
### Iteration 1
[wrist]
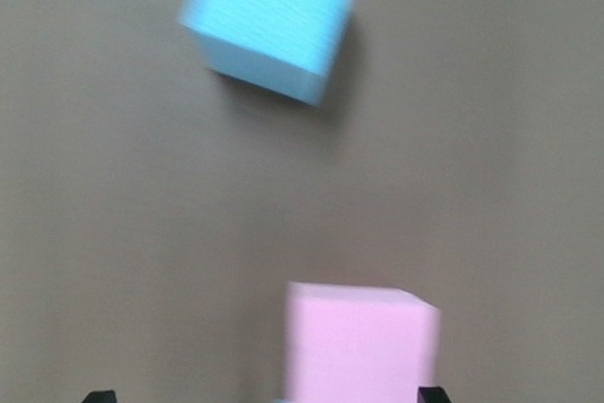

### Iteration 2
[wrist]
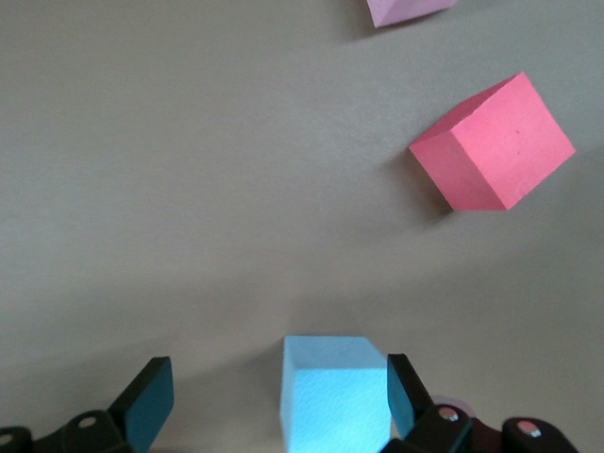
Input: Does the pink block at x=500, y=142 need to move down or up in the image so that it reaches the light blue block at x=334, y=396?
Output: down
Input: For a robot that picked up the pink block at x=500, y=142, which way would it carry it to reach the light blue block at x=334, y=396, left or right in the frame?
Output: left
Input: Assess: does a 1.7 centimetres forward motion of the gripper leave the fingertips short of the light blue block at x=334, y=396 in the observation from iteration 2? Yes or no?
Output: yes
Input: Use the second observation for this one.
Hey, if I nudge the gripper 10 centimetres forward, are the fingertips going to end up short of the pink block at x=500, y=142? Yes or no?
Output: no
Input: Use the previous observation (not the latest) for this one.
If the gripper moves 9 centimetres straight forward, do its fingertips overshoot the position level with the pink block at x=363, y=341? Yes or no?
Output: yes
